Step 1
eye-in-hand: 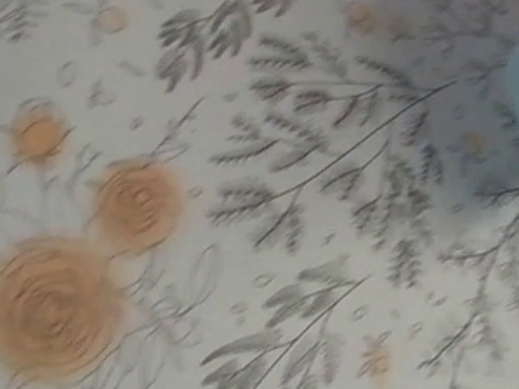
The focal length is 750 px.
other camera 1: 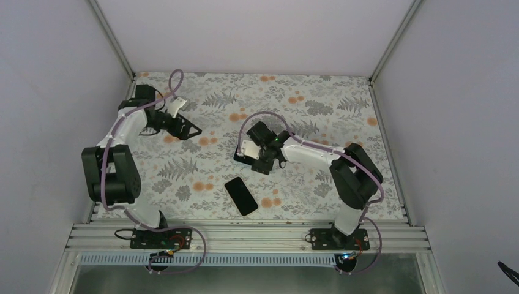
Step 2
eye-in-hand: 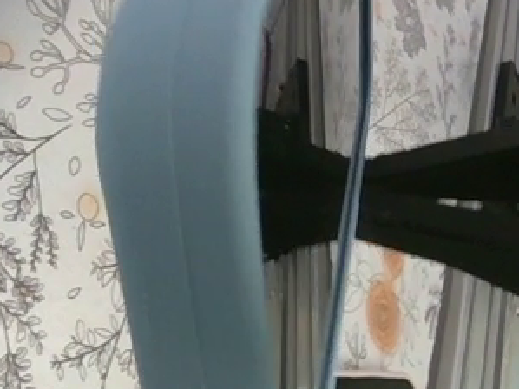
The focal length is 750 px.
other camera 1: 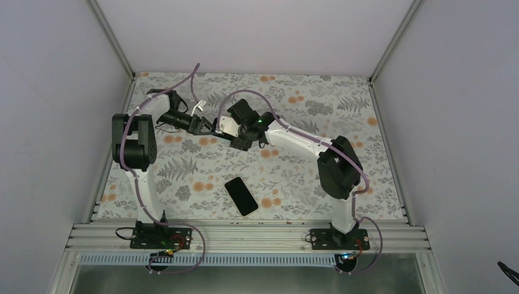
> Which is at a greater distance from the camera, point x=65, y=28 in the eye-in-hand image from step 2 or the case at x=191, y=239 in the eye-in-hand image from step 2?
point x=65, y=28 in the eye-in-hand image from step 2
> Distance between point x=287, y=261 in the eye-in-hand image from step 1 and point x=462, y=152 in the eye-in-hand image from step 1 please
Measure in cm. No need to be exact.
about 9 cm
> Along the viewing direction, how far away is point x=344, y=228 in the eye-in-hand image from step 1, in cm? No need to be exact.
about 27 cm
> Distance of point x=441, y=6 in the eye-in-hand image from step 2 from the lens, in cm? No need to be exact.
about 57 cm
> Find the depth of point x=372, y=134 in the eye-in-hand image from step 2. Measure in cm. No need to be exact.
about 43 cm
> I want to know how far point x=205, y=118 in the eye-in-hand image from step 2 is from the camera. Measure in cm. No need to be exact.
about 5 cm
